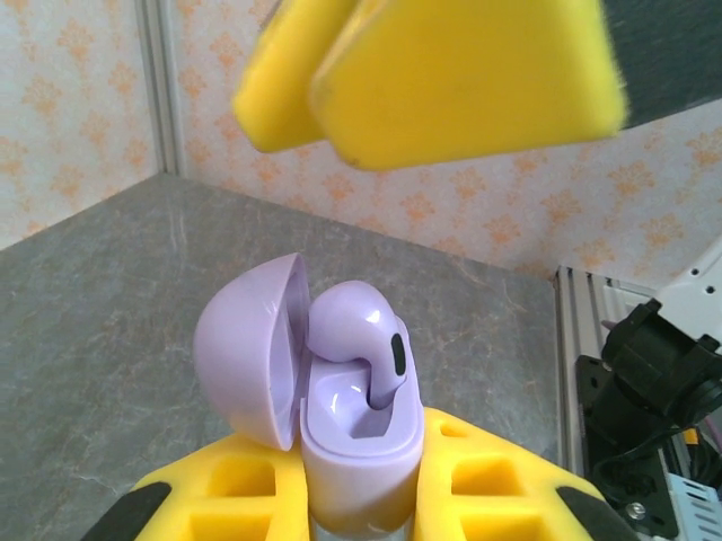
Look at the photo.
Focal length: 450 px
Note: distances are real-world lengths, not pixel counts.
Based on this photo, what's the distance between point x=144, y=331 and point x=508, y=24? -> 50.8 centimeters
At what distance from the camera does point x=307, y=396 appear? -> 7.5 centimeters
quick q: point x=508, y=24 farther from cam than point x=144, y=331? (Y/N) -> N
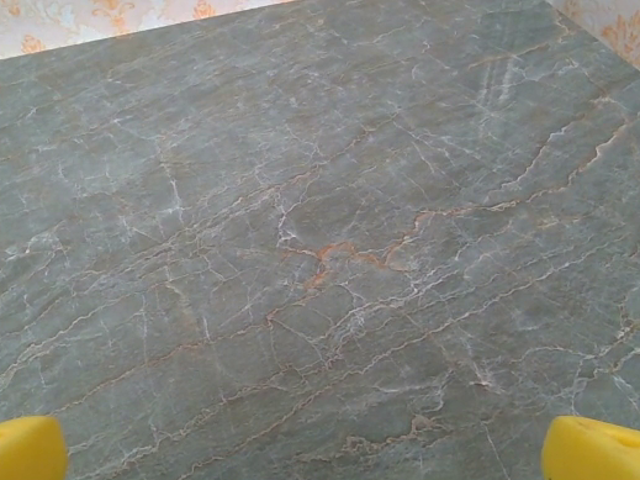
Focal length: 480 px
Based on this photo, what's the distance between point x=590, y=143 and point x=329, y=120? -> 13.5 centimeters
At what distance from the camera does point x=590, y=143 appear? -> 24.7 centimeters
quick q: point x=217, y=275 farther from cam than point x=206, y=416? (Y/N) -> Y
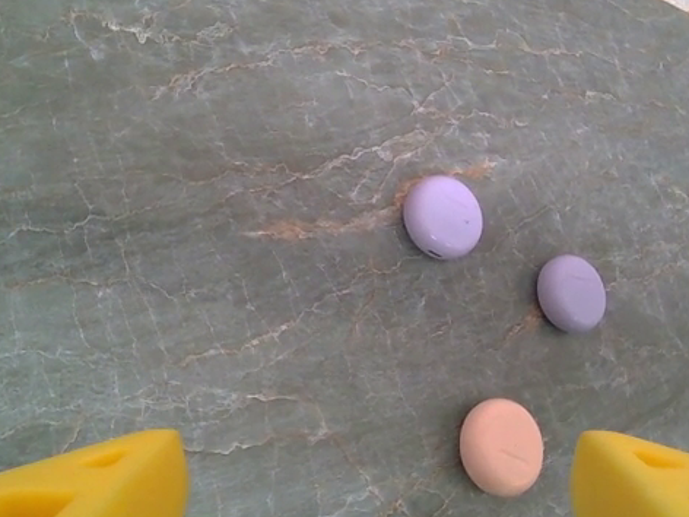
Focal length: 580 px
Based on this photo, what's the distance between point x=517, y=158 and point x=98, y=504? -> 36.7 centimeters
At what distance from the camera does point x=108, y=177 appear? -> 26.6 centimeters
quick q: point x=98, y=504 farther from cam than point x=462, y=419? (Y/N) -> N
